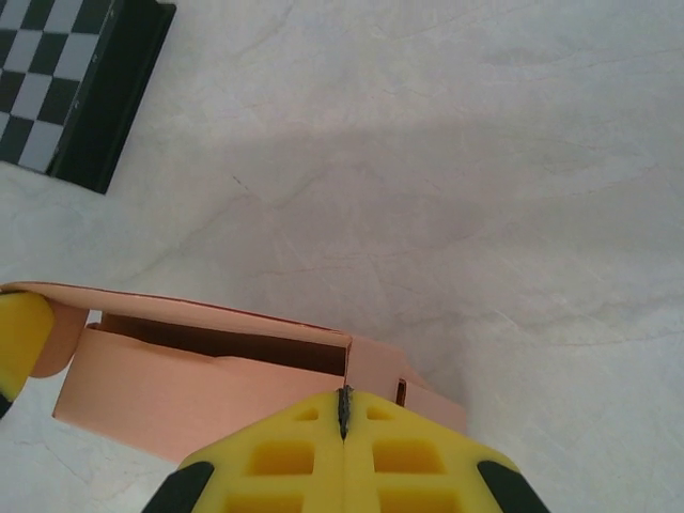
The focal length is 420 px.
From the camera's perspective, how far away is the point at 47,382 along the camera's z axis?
34.0 cm

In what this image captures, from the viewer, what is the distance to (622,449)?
0.187 metres

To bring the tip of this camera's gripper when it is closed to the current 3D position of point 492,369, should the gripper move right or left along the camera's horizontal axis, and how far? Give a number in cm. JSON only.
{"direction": "right", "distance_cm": 7.8}

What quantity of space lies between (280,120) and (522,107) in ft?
0.520

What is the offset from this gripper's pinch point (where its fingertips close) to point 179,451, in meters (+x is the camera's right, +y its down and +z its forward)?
(-0.058, 0.034, 0.055)

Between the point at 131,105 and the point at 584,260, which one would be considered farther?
the point at 131,105

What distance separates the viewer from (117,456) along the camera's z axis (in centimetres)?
29.7

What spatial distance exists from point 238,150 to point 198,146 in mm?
40

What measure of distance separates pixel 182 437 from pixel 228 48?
0.298 m

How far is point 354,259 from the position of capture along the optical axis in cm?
25.6

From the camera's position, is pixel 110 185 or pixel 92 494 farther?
pixel 110 185

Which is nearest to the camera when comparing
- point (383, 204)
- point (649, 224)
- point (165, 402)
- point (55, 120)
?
point (165, 402)

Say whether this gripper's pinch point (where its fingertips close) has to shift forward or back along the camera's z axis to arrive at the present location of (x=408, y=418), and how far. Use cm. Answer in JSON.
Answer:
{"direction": "back", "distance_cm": 1.7}

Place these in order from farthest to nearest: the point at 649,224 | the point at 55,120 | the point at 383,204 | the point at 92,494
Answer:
the point at 55,120 → the point at 92,494 → the point at 383,204 → the point at 649,224

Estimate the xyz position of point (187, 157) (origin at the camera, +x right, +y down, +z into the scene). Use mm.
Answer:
(-117, -78, 327)

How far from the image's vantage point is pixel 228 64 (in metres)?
0.330

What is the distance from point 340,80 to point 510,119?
11.6cm

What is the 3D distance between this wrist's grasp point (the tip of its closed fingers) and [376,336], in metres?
0.150

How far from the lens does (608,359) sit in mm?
195

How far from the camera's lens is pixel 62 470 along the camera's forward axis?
1.030 ft

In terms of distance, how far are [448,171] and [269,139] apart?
13.0 centimetres

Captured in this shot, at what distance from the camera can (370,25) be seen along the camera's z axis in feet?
0.935

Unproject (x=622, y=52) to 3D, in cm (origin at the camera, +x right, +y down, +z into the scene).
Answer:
(15.1, -10.8, 21.9)

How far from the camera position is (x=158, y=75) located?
36.0 centimetres

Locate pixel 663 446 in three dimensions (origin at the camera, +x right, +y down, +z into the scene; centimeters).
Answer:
(14.2, 8.2, 18.2)

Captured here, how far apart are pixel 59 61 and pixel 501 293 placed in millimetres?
392

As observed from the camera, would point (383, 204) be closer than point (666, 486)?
No
